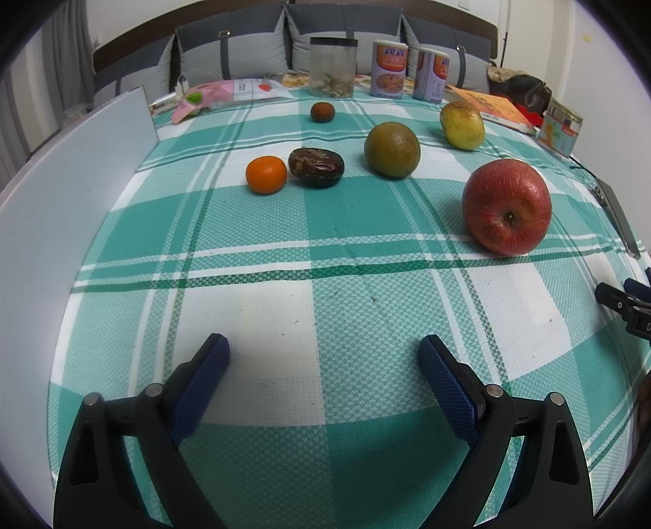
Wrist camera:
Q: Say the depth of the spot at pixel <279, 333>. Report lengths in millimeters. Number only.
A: 118
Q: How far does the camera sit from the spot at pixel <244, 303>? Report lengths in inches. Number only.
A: 5.1
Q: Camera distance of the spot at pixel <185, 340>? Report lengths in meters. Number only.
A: 0.115
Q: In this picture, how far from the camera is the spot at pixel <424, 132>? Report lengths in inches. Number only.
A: 10.8
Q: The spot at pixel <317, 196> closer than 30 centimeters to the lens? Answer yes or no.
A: yes
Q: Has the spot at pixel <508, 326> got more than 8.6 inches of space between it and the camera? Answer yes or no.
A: no
